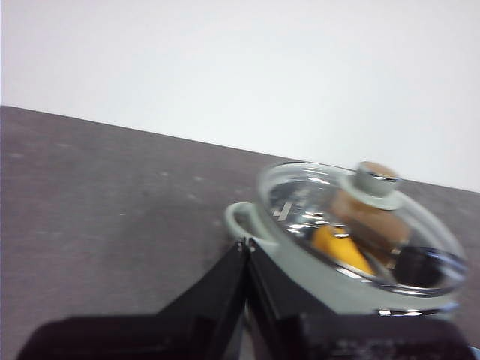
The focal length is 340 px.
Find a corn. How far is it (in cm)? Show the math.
Position in the image: (339, 248)
Endpoints: (316, 229), (366, 260)
Span in the image = sqrt((366 - 316)**2 + (260 - 229)**2) = 59 px
True span ~ 7.4 cm
Depth = focal length * true span / span in the image = 340 * 7.4 / 59 = 42.6 cm
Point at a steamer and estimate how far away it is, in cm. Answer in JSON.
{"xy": [300, 263], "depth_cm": 30.2}
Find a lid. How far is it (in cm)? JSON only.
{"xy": [361, 225], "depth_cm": 40.0}
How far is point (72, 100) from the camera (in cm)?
72.3
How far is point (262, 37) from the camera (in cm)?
75.0
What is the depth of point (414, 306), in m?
0.288
